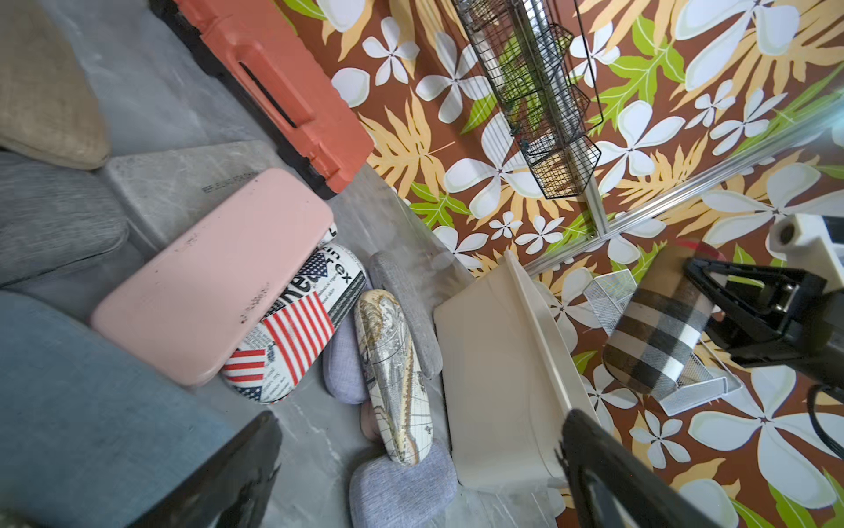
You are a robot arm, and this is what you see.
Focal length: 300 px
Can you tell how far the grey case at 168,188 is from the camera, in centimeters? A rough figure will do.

The camera is 21 cm from the grey case at 168,188.

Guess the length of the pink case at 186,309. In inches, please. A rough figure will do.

Around 6 in long.

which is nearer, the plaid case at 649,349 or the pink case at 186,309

The pink case is closest.

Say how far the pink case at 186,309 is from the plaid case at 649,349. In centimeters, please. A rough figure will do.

I get 37 cm.

